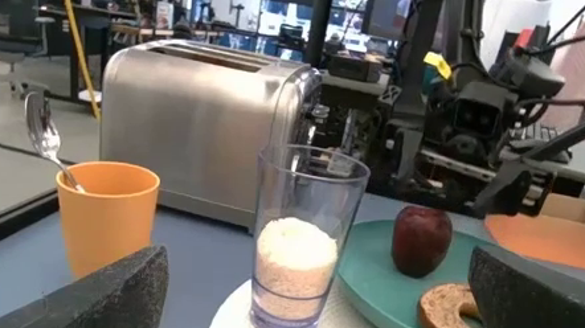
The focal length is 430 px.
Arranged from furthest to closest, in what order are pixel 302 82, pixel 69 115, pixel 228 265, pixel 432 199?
pixel 69 115 → pixel 432 199 → pixel 302 82 → pixel 228 265

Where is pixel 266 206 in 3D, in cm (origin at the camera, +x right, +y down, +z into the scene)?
(-2.0, 3.4, 33.1)

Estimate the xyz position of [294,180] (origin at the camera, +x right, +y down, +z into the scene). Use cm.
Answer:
(0.1, 1.2, 31.0)

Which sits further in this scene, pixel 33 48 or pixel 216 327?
pixel 33 48

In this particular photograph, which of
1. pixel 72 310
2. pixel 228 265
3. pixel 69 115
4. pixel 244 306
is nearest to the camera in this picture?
pixel 72 310

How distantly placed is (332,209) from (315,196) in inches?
0.74

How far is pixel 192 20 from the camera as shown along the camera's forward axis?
4664mm

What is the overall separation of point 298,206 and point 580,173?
86.0 cm

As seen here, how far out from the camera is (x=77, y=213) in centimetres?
33.0

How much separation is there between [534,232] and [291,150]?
1.434 ft

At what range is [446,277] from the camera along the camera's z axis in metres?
0.496

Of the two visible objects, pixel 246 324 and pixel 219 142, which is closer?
pixel 246 324

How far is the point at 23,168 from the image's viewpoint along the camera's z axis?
2.668 m

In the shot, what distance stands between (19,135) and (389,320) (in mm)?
3620

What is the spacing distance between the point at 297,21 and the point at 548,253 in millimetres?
4265

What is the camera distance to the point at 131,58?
0.519 meters

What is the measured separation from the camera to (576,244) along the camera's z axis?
611 mm

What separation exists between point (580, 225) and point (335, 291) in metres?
0.396

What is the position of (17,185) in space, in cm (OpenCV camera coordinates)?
(-158.2, 12.5, 240.6)

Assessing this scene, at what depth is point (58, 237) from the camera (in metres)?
0.451

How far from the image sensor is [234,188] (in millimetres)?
519

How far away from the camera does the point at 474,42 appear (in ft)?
1.979

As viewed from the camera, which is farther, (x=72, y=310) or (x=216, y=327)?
(x=216, y=327)
